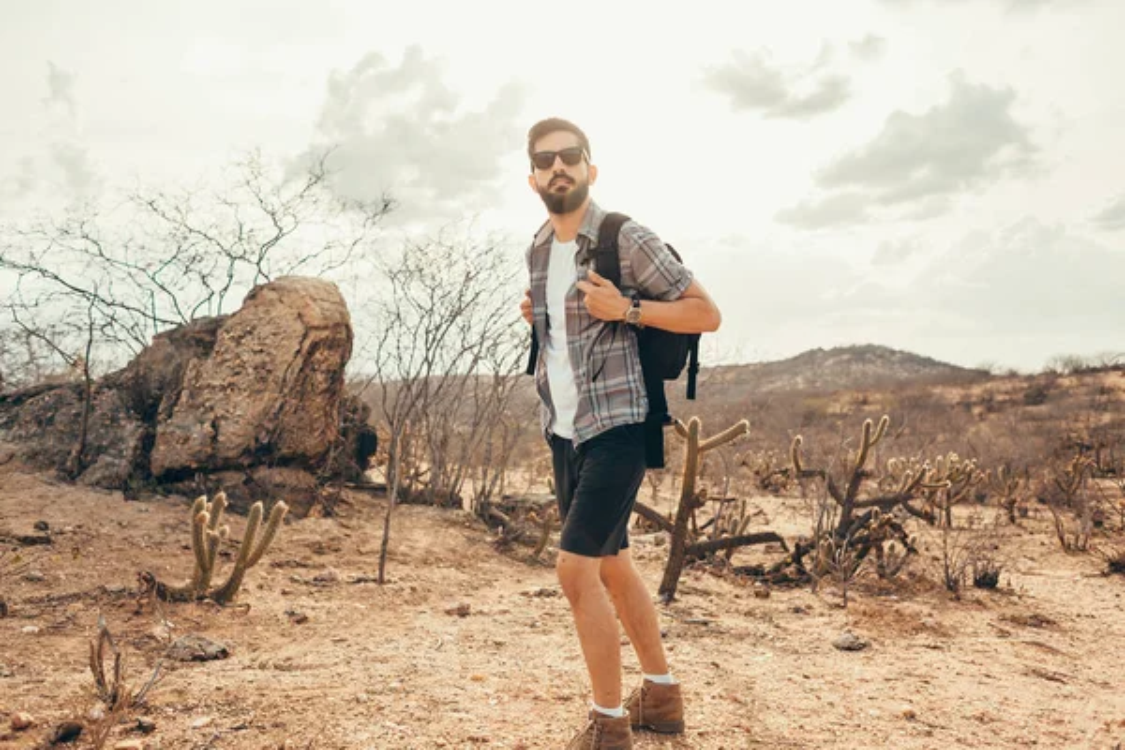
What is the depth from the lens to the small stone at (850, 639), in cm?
450.4
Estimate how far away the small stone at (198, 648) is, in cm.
389.5
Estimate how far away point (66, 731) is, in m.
2.793
